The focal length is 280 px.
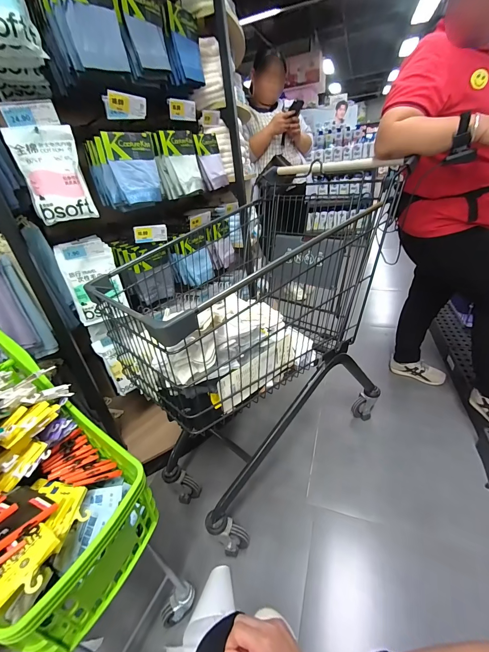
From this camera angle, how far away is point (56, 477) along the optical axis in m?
0.503

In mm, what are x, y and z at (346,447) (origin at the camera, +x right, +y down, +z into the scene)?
(396, 475, 1097)

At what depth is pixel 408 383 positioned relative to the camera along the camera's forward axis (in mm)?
1432

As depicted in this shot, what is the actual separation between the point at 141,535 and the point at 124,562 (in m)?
0.043

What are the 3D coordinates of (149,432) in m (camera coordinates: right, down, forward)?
(-0.385, 0.432, 1.141)

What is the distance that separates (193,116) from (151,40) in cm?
22.2

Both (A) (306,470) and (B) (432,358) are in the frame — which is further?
(B) (432,358)

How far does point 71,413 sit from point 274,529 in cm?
74.3

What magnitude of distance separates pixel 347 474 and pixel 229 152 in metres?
1.323

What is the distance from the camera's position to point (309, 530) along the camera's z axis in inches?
35.04

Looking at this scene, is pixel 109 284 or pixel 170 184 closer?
pixel 109 284

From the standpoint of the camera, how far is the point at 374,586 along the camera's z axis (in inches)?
31.13

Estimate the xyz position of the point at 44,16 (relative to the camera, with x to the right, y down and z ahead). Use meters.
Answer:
(-0.508, -0.784, 0.713)

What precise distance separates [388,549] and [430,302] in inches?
39.42

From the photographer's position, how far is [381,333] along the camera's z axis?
1.551m

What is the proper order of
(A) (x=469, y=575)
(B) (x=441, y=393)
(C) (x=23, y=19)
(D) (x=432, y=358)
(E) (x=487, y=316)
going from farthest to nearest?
(D) (x=432, y=358) > (B) (x=441, y=393) > (E) (x=487, y=316) > (A) (x=469, y=575) > (C) (x=23, y=19)

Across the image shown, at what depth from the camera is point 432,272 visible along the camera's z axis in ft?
4.070

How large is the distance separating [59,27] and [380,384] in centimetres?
178.1

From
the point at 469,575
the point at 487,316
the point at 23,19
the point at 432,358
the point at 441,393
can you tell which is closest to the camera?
the point at 23,19

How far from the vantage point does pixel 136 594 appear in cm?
78.8

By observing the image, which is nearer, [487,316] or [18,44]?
[18,44]

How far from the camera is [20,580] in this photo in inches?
13.40

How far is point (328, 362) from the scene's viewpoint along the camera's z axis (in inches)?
34.13
